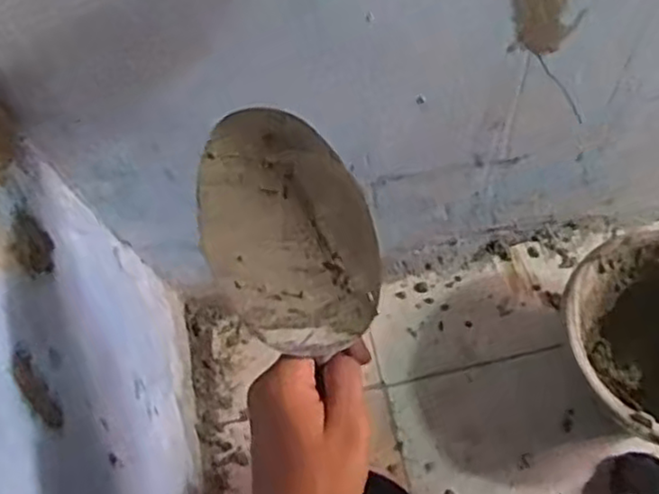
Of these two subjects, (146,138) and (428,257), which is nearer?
(146,138)

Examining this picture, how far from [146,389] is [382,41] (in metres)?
0.449

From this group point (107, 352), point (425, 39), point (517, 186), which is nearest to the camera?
point (425, 39)

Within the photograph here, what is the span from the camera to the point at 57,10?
1.618 feet

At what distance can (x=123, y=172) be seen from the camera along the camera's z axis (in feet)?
2.236

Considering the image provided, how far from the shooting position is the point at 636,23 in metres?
0.635

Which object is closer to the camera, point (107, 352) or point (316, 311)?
point (316, 311)

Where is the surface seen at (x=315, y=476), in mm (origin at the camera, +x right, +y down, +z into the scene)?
(-7, 126, 384)

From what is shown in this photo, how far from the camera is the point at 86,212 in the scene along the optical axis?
70.9 cm

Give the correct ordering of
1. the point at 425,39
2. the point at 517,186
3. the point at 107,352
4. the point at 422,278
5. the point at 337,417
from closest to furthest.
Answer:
the point at 337,417 < the point at 425,39 < the point at 107,352 < the point at 517,186 < the point at 422,278

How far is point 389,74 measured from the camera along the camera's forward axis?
0.630 metres

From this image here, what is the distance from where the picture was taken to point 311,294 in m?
0.419

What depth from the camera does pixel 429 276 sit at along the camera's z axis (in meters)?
1.009

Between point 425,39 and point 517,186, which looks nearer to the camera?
point 425,39

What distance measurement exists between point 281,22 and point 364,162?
248 millimetres

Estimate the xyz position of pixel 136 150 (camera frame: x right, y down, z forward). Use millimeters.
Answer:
(-178, -89, 657)

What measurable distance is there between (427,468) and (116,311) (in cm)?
44.8

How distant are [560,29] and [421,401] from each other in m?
0.525

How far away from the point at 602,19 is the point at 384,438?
22.84 inches

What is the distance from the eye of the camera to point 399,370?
3.147 ft

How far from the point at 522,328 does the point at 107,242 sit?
0.562 metres

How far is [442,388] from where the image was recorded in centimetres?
94.5

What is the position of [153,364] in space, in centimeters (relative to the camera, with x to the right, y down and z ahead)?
(-20.1, 13.5, 81.7)
